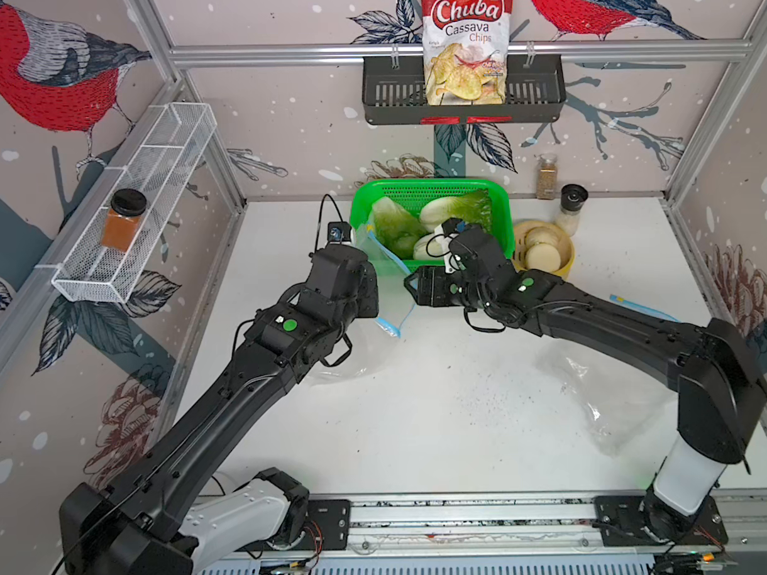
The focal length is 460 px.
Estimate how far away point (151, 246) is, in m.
0.739
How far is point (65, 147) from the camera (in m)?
0.705
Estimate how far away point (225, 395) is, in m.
0.462
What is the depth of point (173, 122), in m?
0.936
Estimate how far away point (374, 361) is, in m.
0.885
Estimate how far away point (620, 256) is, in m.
1.111
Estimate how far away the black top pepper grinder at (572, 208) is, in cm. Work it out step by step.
Physical size ≈ 12.5 cm
Opposite edges: (569, 234), (575, 183)
Size in the image = √((575 − 569)² + (234 − 183)²) = 51 px
Depth = focal length × physical size ÷ size in the image = 460 × 12.5 ÷ 51 = 112.7 cm
